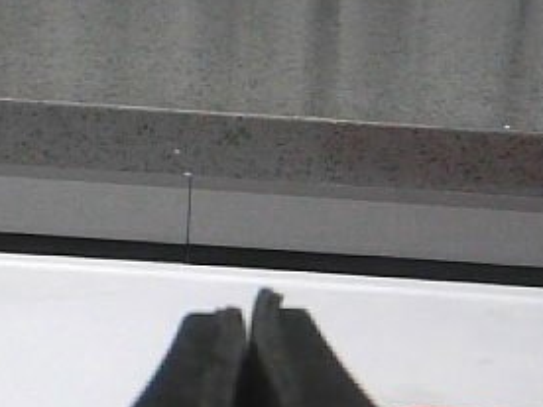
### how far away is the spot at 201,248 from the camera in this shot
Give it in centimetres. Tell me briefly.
Around 59.0 cm.

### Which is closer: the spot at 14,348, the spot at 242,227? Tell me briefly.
The spot at 14,348 sits closer.

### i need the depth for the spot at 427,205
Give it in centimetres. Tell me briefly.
It's 56.5 cm away.

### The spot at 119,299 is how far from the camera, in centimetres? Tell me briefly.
That's 53.6 cm.

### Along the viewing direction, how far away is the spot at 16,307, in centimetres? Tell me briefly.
Around 52.0 cm.

